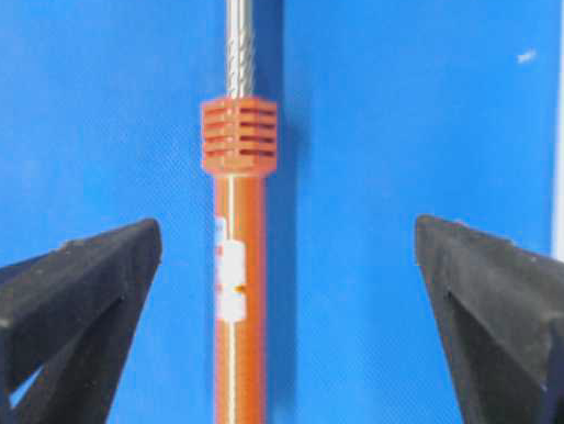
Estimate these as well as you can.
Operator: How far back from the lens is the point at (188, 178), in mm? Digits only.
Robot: 236
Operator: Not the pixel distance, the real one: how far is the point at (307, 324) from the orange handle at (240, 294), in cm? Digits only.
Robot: 3.0
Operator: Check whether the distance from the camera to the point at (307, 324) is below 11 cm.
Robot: no
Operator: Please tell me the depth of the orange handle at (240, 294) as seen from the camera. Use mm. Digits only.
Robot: 213
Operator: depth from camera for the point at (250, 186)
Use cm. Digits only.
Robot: 21.5
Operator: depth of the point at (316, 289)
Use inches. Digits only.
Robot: 9.1
